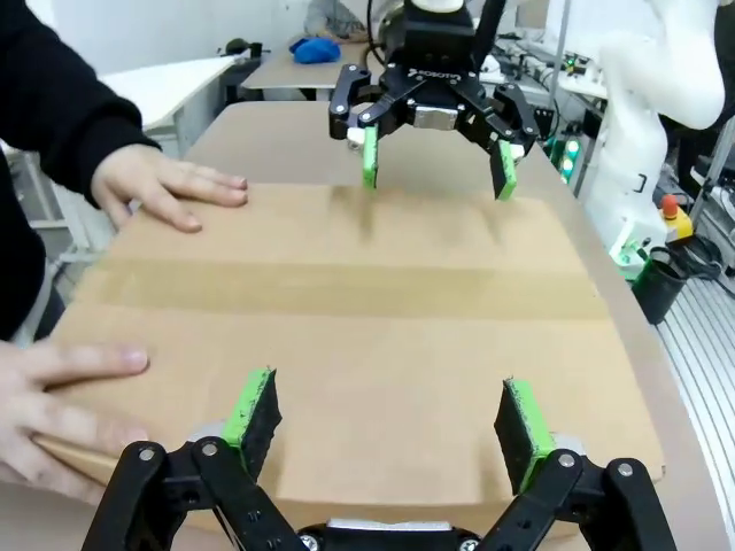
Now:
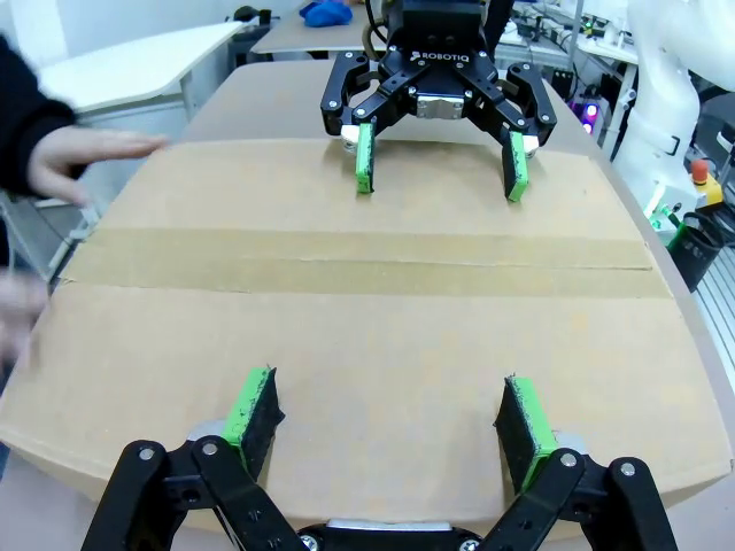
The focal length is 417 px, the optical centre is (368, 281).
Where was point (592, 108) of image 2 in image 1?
[573, 144]
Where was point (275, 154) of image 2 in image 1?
[261, 197]
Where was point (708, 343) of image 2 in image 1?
[662, 369]
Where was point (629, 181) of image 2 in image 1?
[598, 219]
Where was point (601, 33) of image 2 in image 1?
[582, 71]
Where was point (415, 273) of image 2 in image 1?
[376, 305]
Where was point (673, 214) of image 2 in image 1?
[642, 248]
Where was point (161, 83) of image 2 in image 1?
[156, 116]
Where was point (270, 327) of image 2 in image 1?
[253, 347]
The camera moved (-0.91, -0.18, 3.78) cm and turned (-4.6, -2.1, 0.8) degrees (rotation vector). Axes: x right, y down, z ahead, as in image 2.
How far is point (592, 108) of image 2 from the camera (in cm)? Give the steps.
In image 1: (573, 144)
Lens distortion: too large to triangulate
Depth by eye: about 173.4 cm
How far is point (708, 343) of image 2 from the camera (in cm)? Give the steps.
In image 1: (662, 369)
Lens distortion: too large to triangulate
Depth by eye: about 28.6 cm
